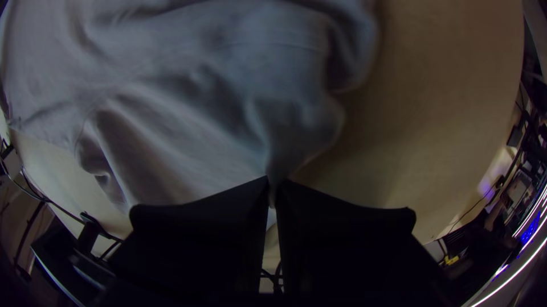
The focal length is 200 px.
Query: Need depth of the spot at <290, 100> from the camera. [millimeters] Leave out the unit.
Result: 97
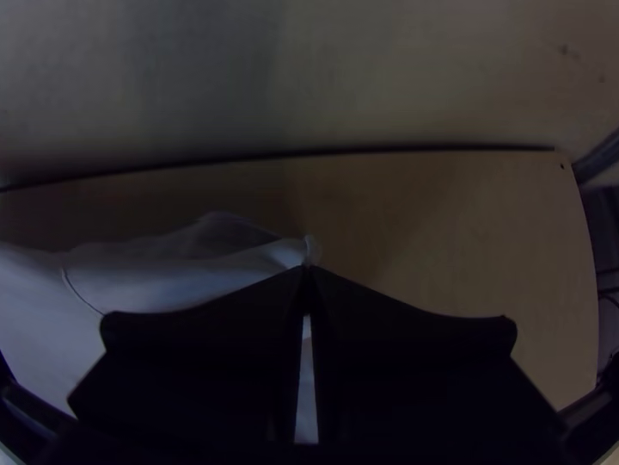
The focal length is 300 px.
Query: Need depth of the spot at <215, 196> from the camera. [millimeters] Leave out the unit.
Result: 252
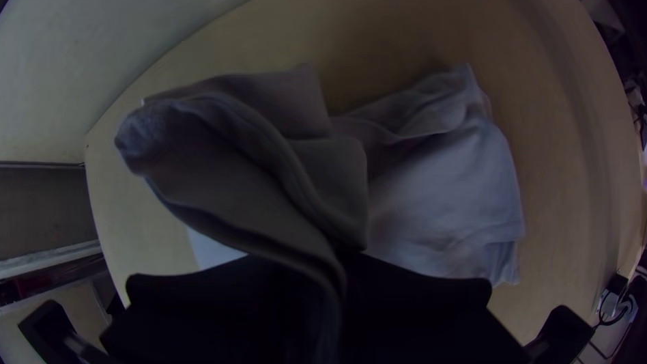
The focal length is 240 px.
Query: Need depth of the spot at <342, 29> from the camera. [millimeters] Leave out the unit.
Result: 241
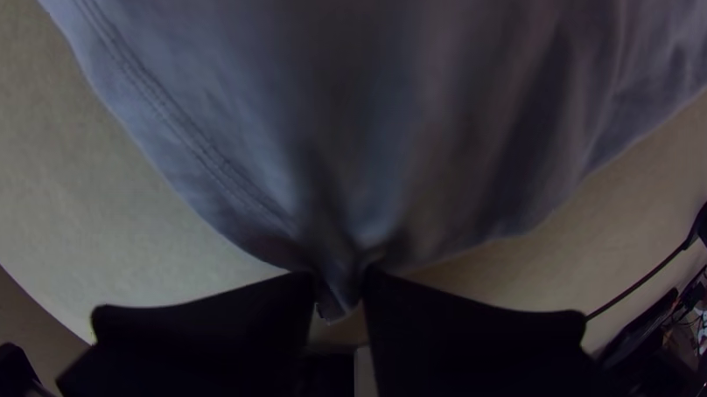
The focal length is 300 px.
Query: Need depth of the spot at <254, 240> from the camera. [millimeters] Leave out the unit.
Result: 96
